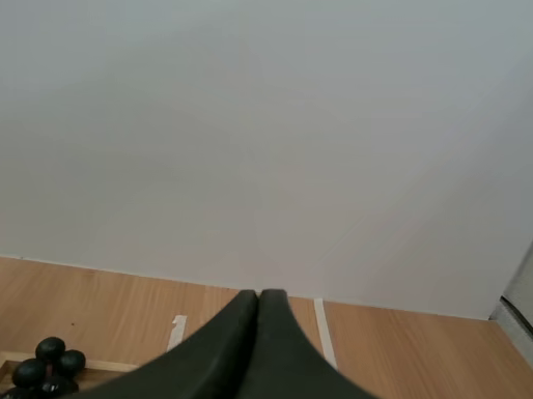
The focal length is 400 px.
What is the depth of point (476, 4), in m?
0.382
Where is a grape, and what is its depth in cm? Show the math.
Pixel: (40, 365)
Edge pixels: (29, 359), (29, 387)
Span in pixels = 387 - 359 = 28 px
Actual span ~ 1.9 cm
Distance from the camera = focal length * actual span / span in pixels = 400 * 1.9 / 28 = 27.1 cm
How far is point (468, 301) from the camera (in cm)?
55.6
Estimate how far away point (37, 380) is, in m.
0.287
